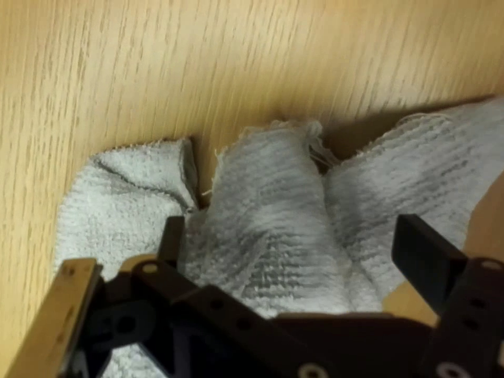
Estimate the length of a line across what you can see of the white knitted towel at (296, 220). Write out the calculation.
Actual span ≈ 24.6 cm
Opposite edges: (56, 248), (479, 199)
Apparent span = √((479 − 56)² + (248 − 199)²) = 426 px
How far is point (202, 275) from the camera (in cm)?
17.6
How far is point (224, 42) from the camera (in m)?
0.22
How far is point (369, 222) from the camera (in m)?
0.20
